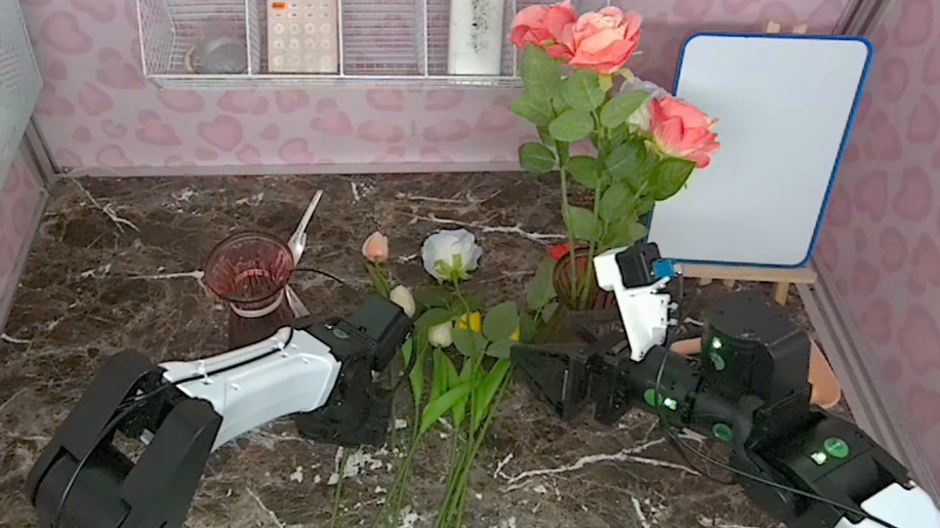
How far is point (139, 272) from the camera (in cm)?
111.2
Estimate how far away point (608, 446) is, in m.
0.93
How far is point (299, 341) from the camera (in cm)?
66.9
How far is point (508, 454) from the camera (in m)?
0.93
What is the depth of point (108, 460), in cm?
52.0
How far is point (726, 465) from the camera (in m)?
0.92
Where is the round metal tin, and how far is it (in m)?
(218, 55), 0.950 m
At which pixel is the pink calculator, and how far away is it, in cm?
(301, 8), 95.5 cm
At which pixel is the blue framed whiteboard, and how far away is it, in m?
(783, 109), 0.903 m
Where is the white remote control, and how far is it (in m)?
(477, 4), 0.938 m
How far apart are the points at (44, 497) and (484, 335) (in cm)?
61.7
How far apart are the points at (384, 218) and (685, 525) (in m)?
0.57
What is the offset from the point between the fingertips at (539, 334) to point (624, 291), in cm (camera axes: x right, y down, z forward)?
5.2, -4.7, -8.7
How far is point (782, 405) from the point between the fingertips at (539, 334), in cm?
22.2
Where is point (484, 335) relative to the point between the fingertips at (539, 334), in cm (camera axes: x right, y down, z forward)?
-1.3, 3.8, 27.8
